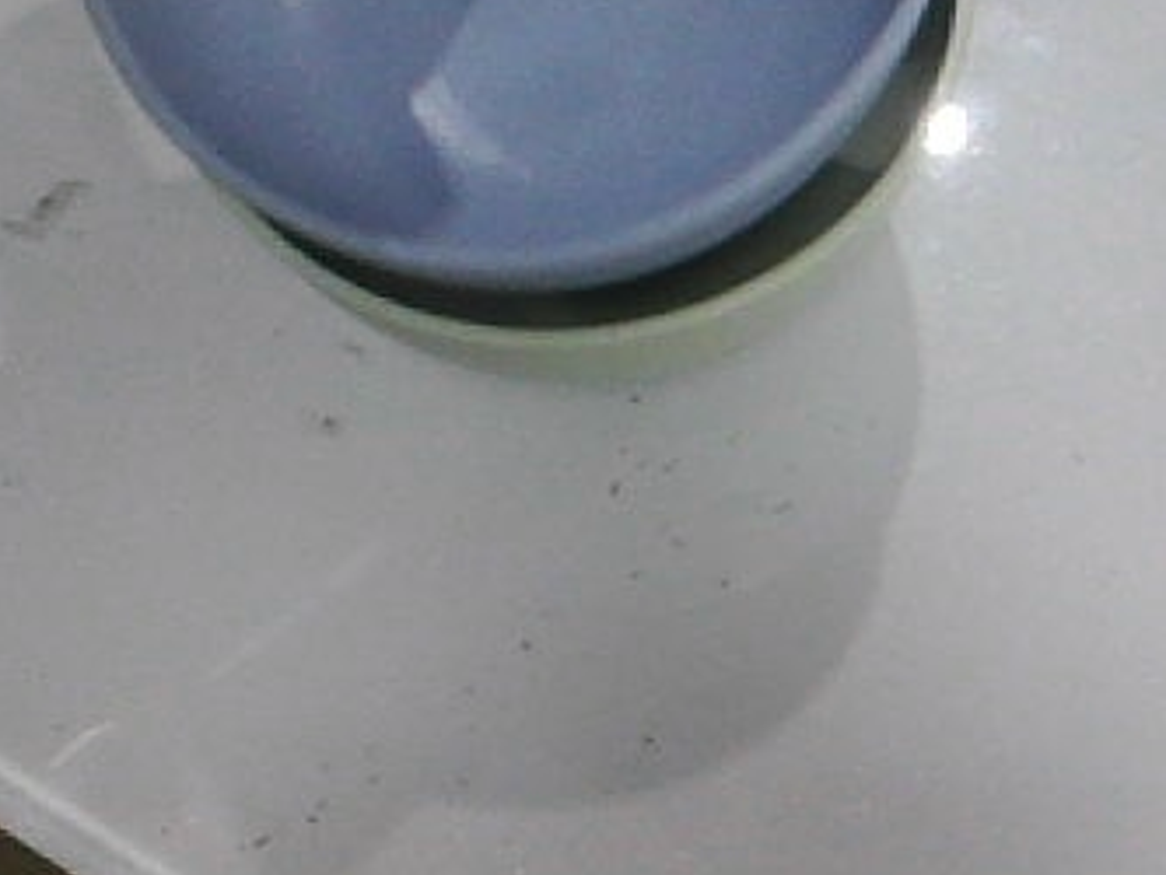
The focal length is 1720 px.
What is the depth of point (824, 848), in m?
0.30
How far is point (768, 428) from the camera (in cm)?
32.6
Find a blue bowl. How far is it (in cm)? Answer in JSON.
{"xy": [505, 68], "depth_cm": 33.3}
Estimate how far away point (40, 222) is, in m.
0.34
